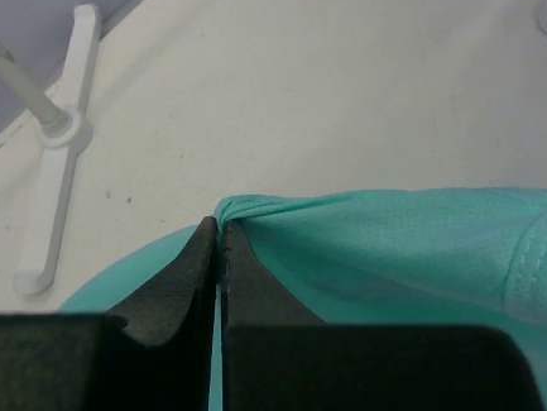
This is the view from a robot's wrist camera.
Between the spot at pixel <279, 91> and the spot at pixel <340, 225>, the one that lies farther from the camera is the spot at pixel <279, 91>.
The spot at pixel <36, 209> has a depth from the camera of 50.0 cm.
The spot at pixel <346, 68> lies at roughly 52.7 cm from the camera.
